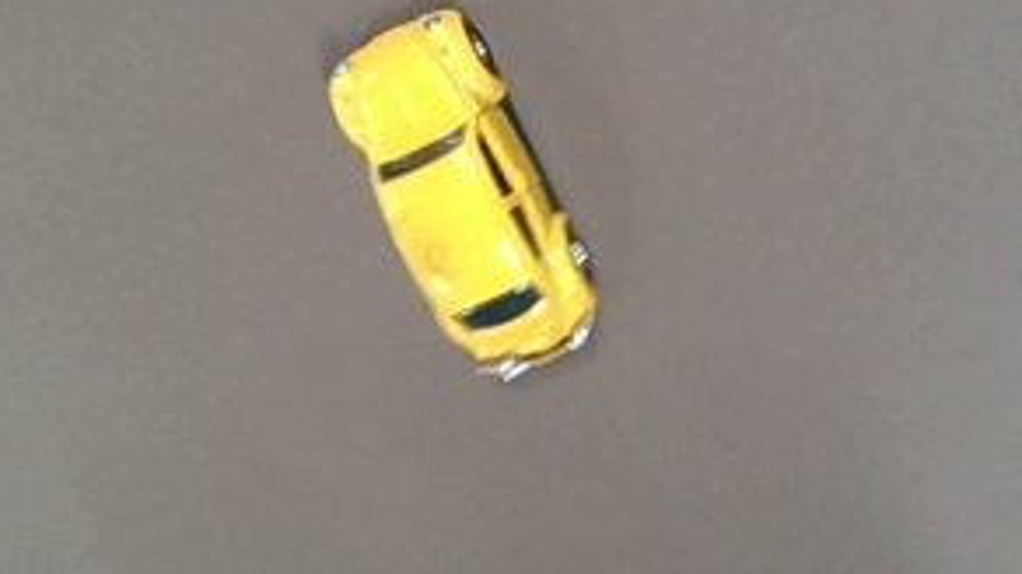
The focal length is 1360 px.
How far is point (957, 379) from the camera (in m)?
0.40
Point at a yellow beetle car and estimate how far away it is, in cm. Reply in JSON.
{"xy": [495, 257], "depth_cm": 38.8}
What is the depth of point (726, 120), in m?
0.40
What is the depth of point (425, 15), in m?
0.40
